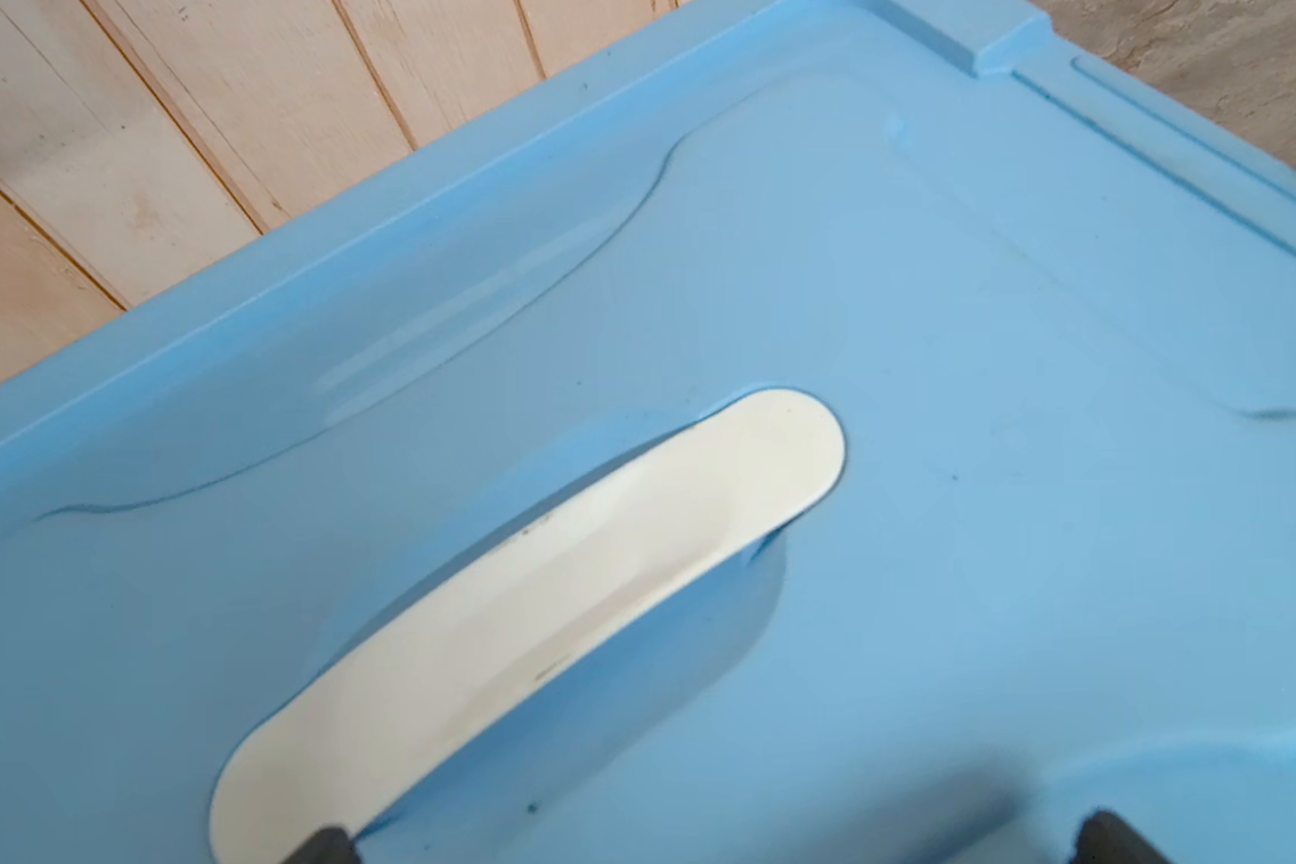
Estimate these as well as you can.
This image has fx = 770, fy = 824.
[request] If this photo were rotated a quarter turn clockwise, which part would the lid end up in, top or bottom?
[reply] Bottom
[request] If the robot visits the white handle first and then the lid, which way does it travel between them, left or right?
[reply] Right
